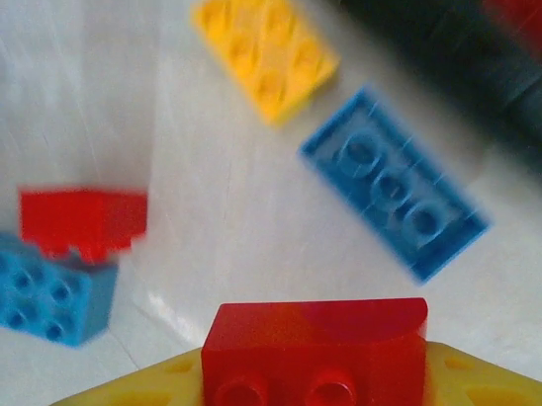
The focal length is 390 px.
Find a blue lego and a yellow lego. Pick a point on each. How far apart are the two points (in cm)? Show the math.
Blue lego: pixel (394, 186), depth ≈ 13.3 cm
Yellow lego: pixel (265, 46), depth ≈ 13.2 cm
Gap across the image ≈ 6.5 cm
Depth gap = 13.3 − 13.2 = 0.1 cm
Total distance = √(gap across the image² + depth gap²) = √(6.5² + 0.1²) = 6.5 cm
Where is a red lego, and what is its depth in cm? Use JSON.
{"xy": [84, 220], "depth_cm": 13.4}
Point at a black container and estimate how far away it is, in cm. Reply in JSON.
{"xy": [496, 72], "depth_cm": 10.9}
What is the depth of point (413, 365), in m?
0.077
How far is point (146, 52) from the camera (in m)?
0.156
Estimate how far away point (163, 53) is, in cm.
15.6
